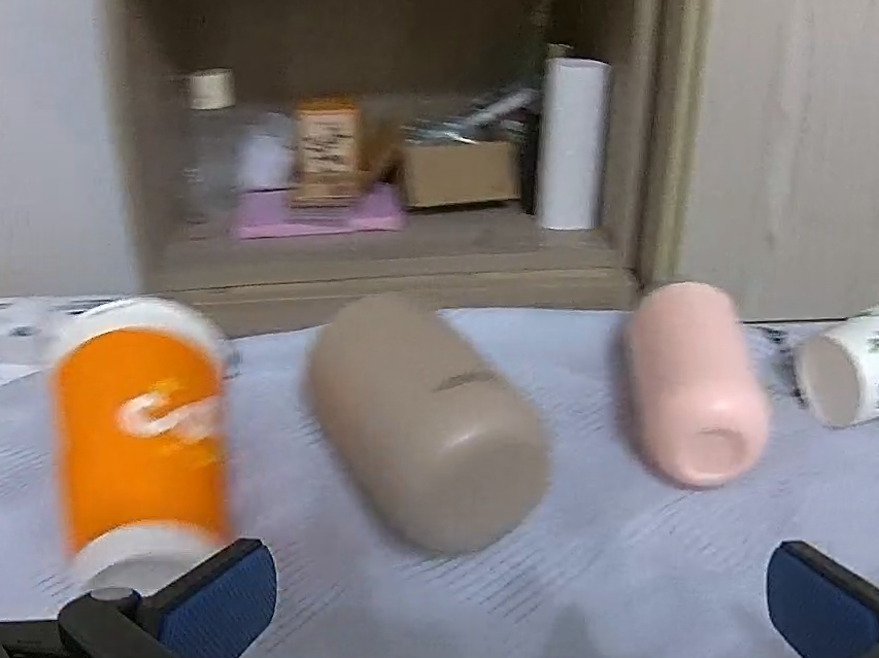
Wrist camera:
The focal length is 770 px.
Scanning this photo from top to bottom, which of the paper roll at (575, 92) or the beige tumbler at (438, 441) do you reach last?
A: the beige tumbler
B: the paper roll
A: the beige tumbler
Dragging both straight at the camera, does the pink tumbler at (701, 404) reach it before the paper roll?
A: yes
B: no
A: yes
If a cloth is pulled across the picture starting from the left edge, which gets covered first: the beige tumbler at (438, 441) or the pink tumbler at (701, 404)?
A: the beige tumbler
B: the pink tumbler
A: the beige tumbler
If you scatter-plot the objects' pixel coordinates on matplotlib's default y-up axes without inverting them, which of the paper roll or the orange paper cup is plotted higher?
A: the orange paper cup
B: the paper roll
A: the orange paper cup
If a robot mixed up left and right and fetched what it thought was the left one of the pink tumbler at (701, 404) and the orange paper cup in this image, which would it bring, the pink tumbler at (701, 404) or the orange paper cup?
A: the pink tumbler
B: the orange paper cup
A: the pink tumbler
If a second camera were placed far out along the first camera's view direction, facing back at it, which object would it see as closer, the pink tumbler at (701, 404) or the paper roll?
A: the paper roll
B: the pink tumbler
A: the paper roll
